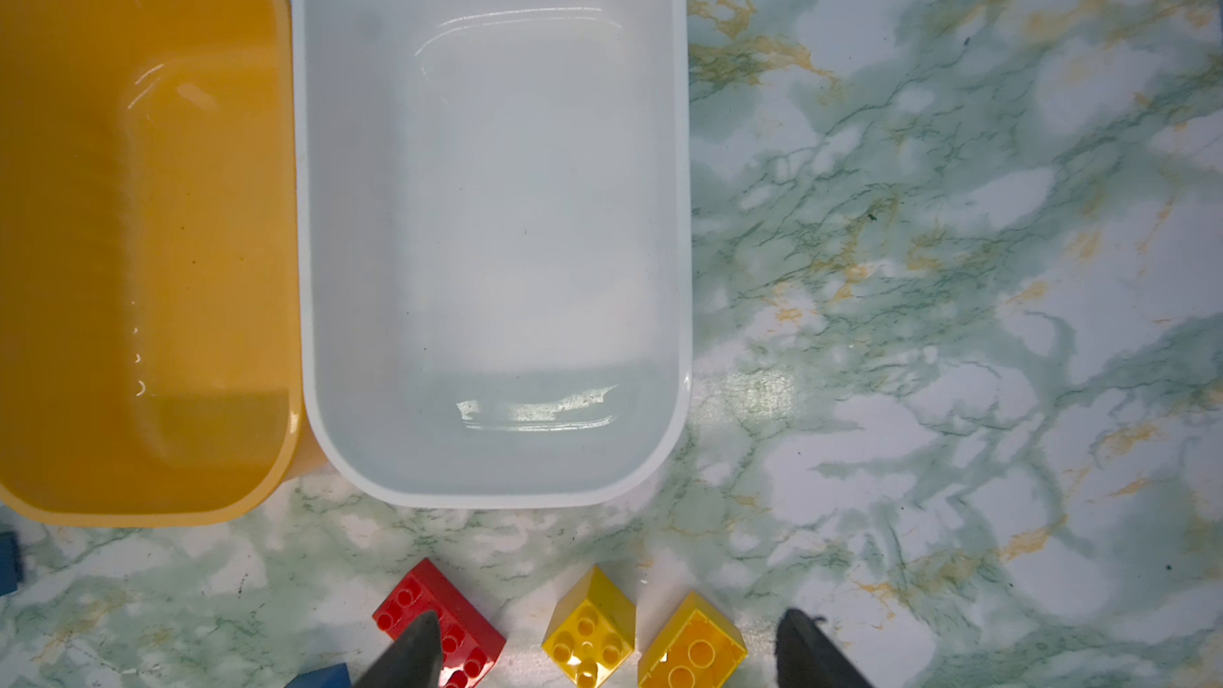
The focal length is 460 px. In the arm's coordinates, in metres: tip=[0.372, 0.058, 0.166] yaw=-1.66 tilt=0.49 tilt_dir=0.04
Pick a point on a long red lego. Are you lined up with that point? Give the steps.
Long red lego: pixel (472, 640)
Spot straight below the gripper: (621, 483)
Error right in the image ≈ -0.078 m
Error up in the image ≈ -0.073 m
Image right, in the arm's axes = (cos(yaw), sin(yaw)) = (cos(-1.66), sin(-1.66)) = (-0.089, -0.996)
Image up, in the arm's axes = (-sin(yaw), cos(yaw)) = (0.996, -0.089)
Move = error right * image right + error up * image up = -0.078 * (-0.089, -0.996) + (-0.073) * (0.996, -0.089) = (-0.066, 0.084) m
New position = tip + move = (0.372, 0.058) + (-0.066, 0.084) = (0.306, 0.142) m
Length of the move = sqrt((-0.066)^2 + 0.084^2) = 0.107 m
Lined up (within 0.02 m)? 0.107 >= 0.02, so no
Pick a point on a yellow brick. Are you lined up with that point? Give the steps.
Yellow brick: pixel (591, 629)
Spot straight below the gripper: (621, 483)
Error right in the image ≈ -0.013 m
Error up in the image ≈ -0.055 m
Image right, in the arm's axes = (cos(yaw), sin(yaw)) = (cos(-1.66), sin(-1.66)) = (-0.089, -0.996)
Image up, in the arm's axes = (-sin(yaw), cos(yaw)) = (0.996, -0.089)
Move = error right * image right + error up * image up = -0.013 * (-0.089, -0.996) + (-0.055) * (0.996, -0.089) = (-0.054, 0.018) m
New position = tip + move = (0.372, 0.058) + (-0.054, 0.018) = (0.318, 0.076) m
Length of the move = sqrt((-0.054)^2 + 0.018^2) = 0.057 m
Lined up (within 0.02 m)? 0.057 >= 0.02, so no
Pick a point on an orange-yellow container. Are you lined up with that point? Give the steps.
Orange-yellow container: pixel (123, 84)
Spot straight below the gripper: (621, 483)
Error right in the image ≈ -0.274 m
Error up in the image ≈ 0.207 m
Image right, in the arm's axes = (cos(yaw), sin(yaw)) = (cos(-1.66), sin(-1.66)) = (-0.089, -0.996)
Image up, in the arm's axes = (-sin(yaw), cos(yaw)) = (0.996, -0.089)
Move = error right * image right + error up * image up = -0.274 * (-0.089, -0.996) + 0.207 * (0.996, -0.089) = (0.231, 0.254) m
New position = tip + move = (0.372, 0.058) + (0.231, 0.254) = (0.603, 0.312) m
Length of the move = sqrt(0.231^2 + 0.254^2) = 0.343 m
Lined up (within 0.02 m)? 0.343 >= 0.02, so no
